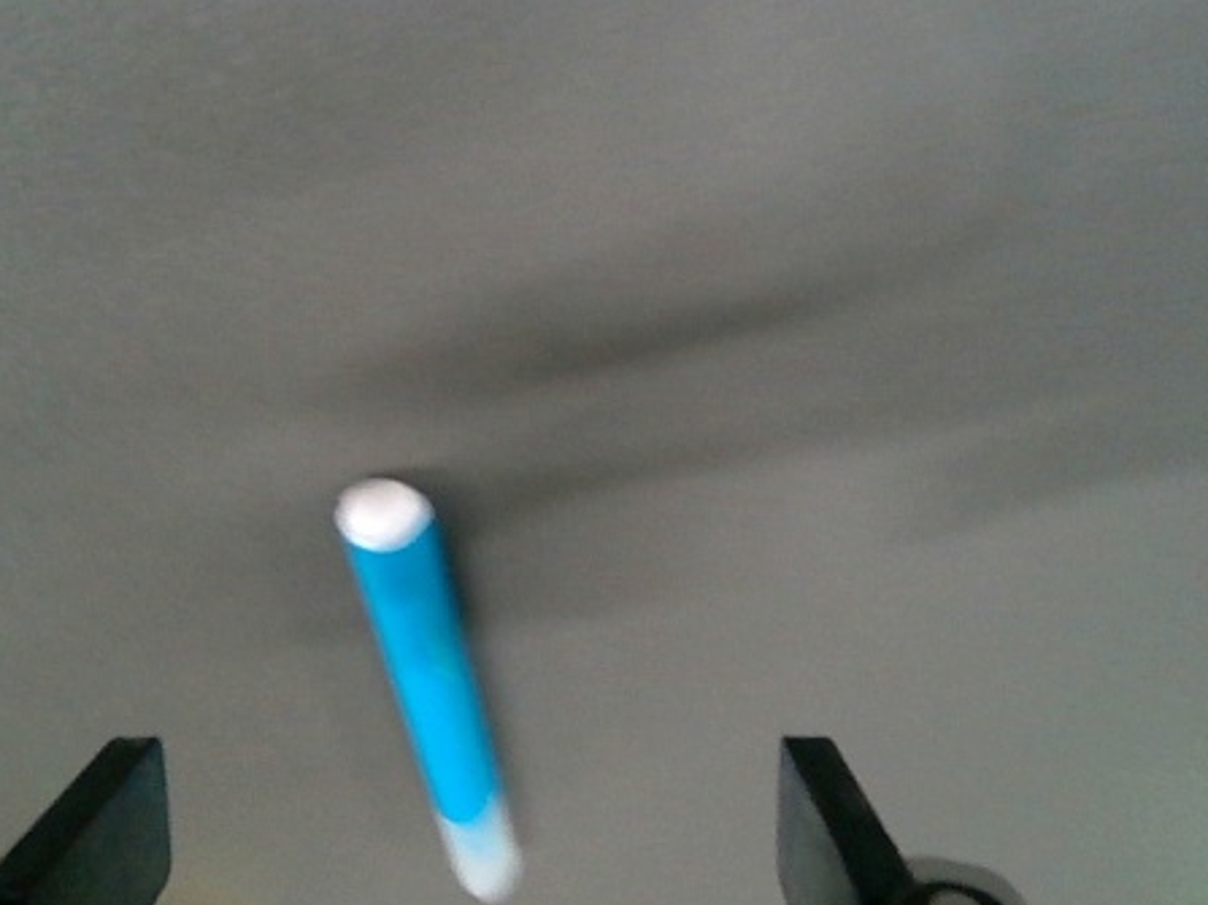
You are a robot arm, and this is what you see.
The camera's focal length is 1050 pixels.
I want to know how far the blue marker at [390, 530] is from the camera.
18.5 cm

